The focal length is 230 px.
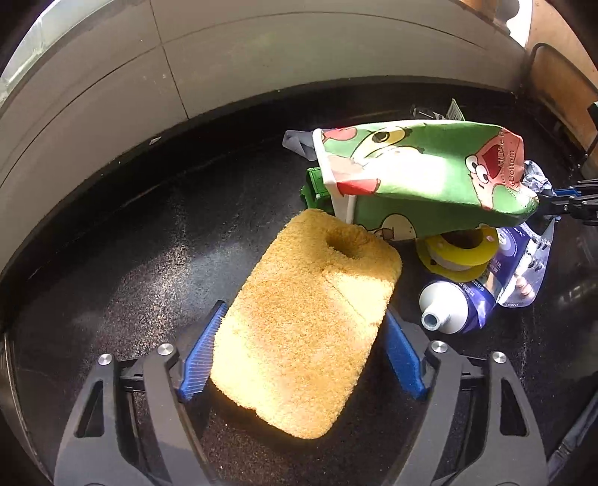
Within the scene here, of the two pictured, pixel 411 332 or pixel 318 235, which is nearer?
pixel 411 332

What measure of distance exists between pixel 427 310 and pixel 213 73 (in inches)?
8.46

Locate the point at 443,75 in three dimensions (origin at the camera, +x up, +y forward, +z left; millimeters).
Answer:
(233, 208, -201)

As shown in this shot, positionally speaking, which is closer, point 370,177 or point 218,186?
point 370,177

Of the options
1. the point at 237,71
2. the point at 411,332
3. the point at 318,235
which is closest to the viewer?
the point at 411,332

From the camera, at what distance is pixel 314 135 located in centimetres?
10.2

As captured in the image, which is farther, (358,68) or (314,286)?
(358,68)

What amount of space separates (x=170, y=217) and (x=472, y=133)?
0.692 feet

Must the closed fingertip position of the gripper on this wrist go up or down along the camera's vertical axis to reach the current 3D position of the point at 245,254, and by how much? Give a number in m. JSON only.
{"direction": "up", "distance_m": 0.027}

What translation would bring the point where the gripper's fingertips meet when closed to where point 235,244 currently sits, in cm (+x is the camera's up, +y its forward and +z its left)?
(3.3, 1.5, 4.2)

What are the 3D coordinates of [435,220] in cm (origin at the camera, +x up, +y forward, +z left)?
(1.1, 10.2, -6.9)

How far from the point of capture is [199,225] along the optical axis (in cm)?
15.4

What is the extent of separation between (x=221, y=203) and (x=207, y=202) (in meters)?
0.012

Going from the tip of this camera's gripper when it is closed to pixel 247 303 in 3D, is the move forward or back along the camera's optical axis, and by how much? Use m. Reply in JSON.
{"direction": "back", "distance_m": 0.033}

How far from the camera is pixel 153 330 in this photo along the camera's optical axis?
118mm

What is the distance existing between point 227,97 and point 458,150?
0.175 m

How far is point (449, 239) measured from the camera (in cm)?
11.4

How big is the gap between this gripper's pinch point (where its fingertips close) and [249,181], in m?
0.100

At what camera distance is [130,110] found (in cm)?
12.1

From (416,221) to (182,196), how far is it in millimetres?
171

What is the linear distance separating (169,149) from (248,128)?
7.1cm

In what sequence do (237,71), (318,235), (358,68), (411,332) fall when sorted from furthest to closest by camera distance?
(358,68) > (237,71) > (318,235) > (411,332)

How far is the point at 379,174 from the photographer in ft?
0.285

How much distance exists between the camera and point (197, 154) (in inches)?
6.90

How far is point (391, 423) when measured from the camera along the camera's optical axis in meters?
0.090

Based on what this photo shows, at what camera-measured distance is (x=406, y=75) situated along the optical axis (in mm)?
197

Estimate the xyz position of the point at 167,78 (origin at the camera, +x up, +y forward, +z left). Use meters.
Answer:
(0.124, 0.118, 0.100)
